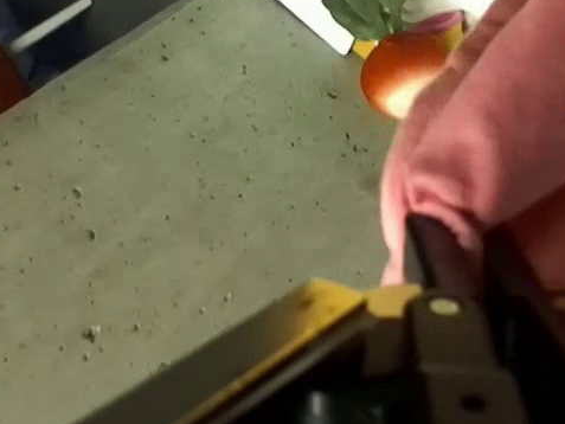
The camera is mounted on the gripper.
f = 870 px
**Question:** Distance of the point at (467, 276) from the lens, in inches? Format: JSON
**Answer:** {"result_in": 5.4}

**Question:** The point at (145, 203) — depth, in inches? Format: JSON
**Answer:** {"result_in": 30.7}

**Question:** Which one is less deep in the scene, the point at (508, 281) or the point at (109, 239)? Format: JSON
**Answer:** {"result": "point at (508, 281)"}

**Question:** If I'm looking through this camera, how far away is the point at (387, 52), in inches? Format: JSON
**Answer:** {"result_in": 28.2}

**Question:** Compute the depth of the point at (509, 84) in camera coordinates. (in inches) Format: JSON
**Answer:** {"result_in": 5.9}

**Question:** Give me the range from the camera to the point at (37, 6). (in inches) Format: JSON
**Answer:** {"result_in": 127.3}

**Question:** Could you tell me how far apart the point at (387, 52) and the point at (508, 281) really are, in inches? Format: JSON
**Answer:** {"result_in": 23.6}

